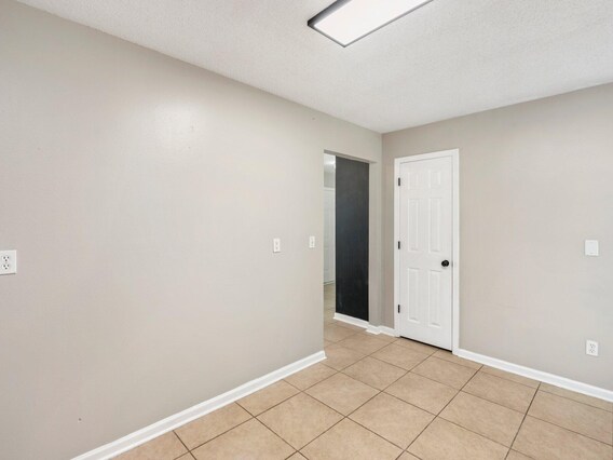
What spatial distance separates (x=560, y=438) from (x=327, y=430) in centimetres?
152

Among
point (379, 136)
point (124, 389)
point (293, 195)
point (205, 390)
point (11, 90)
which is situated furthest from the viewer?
point (379, 136)

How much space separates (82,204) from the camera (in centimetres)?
177

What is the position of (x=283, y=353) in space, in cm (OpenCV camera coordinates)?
(-21, 113, 274)

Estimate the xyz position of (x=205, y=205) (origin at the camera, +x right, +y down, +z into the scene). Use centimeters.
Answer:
(-75, -18, 225)

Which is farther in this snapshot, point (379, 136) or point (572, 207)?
point (379, 136)

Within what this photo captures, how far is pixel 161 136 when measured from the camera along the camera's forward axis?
203 centimetres

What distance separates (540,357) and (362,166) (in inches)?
110

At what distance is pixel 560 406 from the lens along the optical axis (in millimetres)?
2196

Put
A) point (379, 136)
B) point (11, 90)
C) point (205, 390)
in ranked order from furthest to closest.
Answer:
point (379, 136), point (205, 390), point (11, 90)

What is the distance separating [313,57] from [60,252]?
1.94 m

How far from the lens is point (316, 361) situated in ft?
9.80

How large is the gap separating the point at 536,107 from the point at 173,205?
3.17 metres

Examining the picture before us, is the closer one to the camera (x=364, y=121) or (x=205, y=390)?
(x=205, y=390)

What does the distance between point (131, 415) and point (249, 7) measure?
97.9 inches

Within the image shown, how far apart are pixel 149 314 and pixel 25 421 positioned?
28.6 inches

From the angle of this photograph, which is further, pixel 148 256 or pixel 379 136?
pixel 379 136

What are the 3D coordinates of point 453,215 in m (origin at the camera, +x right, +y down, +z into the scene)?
(1.59, -0.16, 3.13)

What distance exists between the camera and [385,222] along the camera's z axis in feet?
12.3

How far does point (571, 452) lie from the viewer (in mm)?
1751

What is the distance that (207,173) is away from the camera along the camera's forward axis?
2257mm

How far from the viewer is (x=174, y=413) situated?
2093mm

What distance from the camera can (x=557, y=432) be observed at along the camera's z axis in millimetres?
1926
